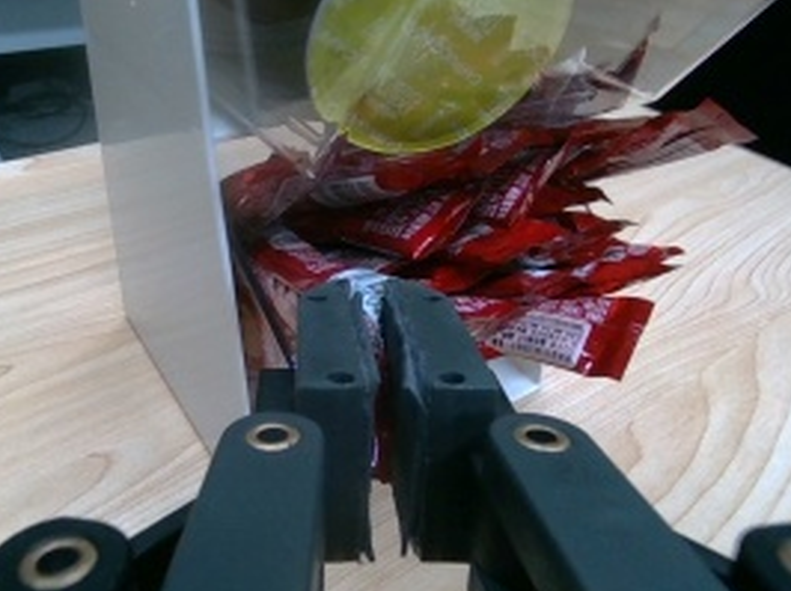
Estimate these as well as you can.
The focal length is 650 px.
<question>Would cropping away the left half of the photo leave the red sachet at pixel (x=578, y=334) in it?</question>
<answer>yes</answer>
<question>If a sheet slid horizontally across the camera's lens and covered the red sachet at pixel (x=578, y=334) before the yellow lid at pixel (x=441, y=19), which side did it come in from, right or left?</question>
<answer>right</answer>
